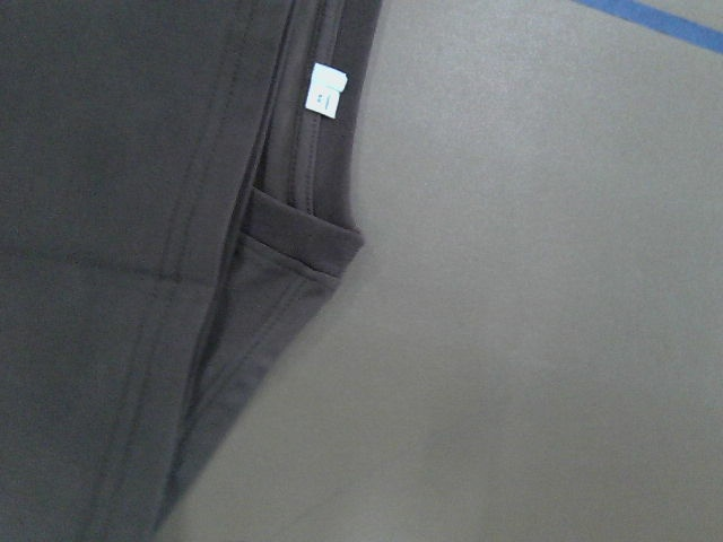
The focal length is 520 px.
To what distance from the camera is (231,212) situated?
191 millimetres

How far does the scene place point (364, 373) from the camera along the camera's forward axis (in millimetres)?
197

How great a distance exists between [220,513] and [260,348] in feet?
0.196

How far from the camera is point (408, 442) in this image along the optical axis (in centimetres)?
19.8

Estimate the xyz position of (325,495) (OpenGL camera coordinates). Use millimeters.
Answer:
(-14, -83, -192)

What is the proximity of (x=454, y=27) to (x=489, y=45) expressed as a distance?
0.64 inches

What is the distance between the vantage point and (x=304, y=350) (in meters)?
0.195

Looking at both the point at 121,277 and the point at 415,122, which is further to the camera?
the point at 415,122

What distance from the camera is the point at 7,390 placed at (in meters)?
0.178

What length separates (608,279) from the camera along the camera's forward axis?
0.215 metres

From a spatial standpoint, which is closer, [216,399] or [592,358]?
[216,399]

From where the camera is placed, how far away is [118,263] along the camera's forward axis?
18.7 centimetres

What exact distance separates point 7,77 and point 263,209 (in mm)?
103

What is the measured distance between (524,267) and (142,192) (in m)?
0.149

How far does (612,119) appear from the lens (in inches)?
8.70

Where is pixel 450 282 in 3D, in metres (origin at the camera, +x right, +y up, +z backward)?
(0.034, -0.005, -0.205)

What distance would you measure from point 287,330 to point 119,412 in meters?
0.064

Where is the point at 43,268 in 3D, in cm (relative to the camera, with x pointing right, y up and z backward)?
(-11.2, 0.0, -18.3)

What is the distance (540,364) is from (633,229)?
7.0 cm

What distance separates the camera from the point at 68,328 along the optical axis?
0.182m

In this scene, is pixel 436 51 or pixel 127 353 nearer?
pixel 127 353
